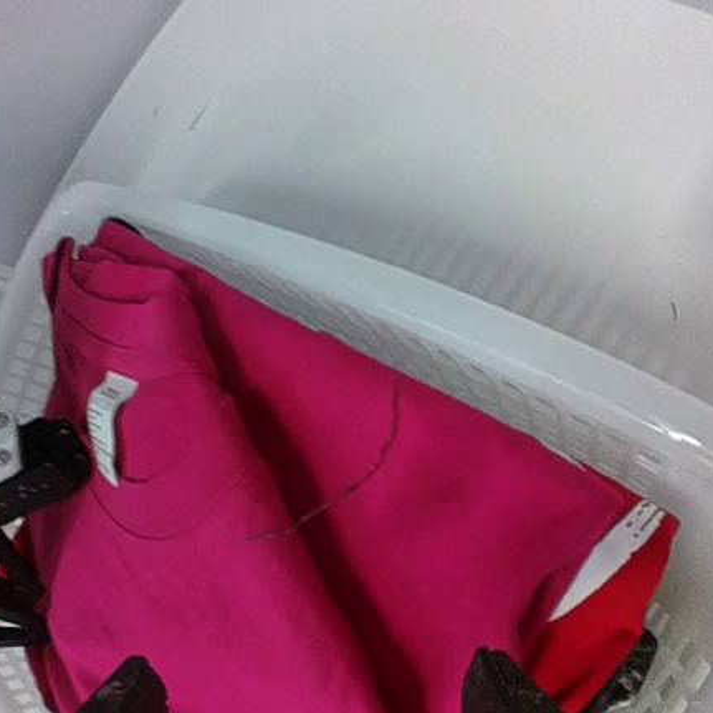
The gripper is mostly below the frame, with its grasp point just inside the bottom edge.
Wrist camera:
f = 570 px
The side-to-side move that centers the gripper on the folded pink garment at [291, 546] is 0.6 centimeters left.
Distance from the claw tips to the red garment at [606, 621] is estimated at 8.3 centimeters.
Depth-wise, along the approach, the folded pink garment at [291, 546] lies in front of the fingers by 5.9 centimeters.
